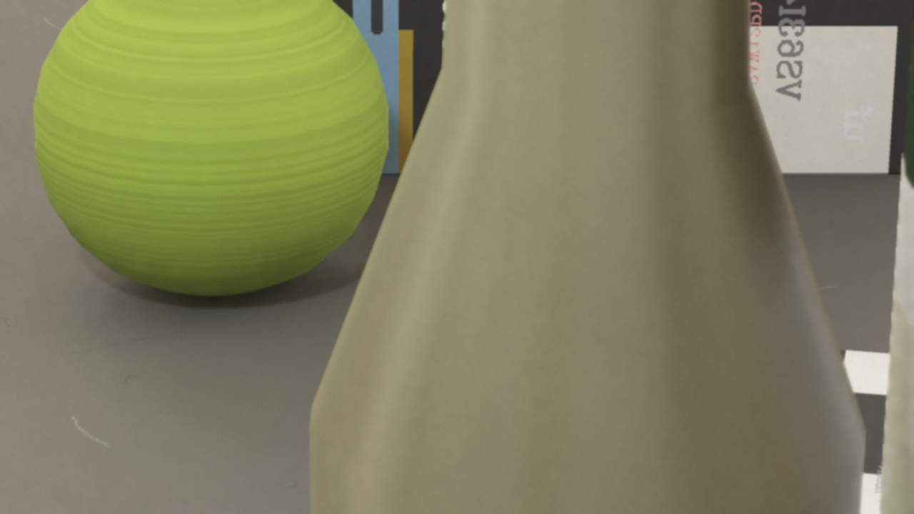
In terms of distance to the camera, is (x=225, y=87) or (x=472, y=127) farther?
(x=225, y=87)

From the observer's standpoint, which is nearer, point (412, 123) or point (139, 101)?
point (139, 101)

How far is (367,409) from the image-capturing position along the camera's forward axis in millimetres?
313

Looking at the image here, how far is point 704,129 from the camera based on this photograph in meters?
0.303

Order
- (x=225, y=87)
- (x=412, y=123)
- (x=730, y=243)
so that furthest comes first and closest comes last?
(x=412, y=123) → (x=225, y=87) → (x=730, y=243)

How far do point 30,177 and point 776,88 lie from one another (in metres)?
0.198

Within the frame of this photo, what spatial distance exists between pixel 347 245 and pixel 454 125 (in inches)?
17.75

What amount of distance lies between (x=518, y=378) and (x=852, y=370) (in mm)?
327

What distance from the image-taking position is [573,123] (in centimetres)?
30.0

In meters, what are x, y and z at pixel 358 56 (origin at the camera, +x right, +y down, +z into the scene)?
(-0.023, -0.047, 0.706)

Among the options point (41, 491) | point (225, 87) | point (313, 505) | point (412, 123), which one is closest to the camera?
point (313, 505)

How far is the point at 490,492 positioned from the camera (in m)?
0.303

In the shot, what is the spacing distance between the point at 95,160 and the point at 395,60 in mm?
127

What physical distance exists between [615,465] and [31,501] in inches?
13.30

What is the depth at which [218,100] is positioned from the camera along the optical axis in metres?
0.681

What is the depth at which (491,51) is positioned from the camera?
302 millimetres

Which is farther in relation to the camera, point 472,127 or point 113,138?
point 113,138

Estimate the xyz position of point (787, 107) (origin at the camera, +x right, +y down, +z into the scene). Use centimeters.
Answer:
(8.7, -3.9, 80.0)

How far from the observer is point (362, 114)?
701 mm

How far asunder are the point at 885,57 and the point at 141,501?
26.8 cm

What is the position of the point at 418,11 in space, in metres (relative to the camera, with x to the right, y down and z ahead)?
(-0.010, -0.064, 0.788)

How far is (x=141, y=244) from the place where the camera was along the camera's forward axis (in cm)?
69.4

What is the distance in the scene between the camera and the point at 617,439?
0.986 feet
